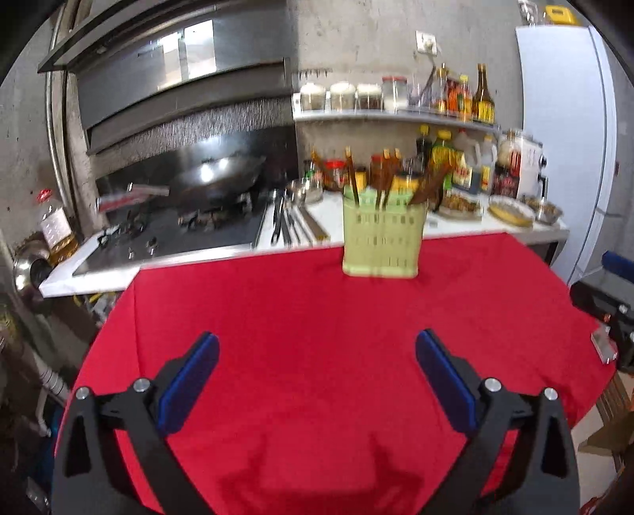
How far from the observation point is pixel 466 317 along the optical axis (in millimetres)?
322

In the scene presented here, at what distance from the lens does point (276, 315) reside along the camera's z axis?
1.199 ft

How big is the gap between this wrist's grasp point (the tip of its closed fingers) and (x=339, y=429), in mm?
163

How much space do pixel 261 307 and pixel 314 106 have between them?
62.4cm

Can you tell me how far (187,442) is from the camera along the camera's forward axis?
19.5 centimetres

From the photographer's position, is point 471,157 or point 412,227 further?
point 471,157

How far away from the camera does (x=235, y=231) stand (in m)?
0.613

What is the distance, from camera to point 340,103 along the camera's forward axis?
63.3 cm

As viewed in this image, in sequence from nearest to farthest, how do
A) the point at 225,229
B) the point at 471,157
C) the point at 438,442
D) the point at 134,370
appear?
the point at 438,442, the point at 134,370, the point at 225,229, the point at 471,157

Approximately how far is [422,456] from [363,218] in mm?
337

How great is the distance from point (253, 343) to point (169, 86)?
86.9 cm

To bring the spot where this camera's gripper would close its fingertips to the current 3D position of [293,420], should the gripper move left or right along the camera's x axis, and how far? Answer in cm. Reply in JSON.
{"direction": "left", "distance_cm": 2.5}

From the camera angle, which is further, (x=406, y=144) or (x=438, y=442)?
(x=406, y=144)

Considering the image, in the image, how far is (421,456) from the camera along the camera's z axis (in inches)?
6.92

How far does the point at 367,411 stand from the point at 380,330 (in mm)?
123

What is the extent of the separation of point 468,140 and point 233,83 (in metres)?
0.888

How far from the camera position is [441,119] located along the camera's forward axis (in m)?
0.633

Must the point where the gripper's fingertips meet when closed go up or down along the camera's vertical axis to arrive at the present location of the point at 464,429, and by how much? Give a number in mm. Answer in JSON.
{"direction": "down", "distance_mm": 18}

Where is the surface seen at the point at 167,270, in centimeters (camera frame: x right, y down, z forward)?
(-34.5, 0.8, 48.9)

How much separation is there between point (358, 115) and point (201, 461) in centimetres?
84.5

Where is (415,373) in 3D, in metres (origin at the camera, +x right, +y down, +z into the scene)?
(0.121, 0.131, 0.262)

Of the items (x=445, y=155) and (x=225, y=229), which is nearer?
(x=225, y=229)

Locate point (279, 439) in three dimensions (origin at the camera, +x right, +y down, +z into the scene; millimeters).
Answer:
(-39, 182, 209)

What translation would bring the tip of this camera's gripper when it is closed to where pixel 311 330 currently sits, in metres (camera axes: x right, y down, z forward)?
(-0.007, 0.055, 0.206)

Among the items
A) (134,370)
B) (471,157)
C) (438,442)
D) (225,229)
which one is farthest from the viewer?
(471,157)

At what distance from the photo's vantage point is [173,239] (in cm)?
61.1

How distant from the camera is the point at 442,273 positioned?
0.418m
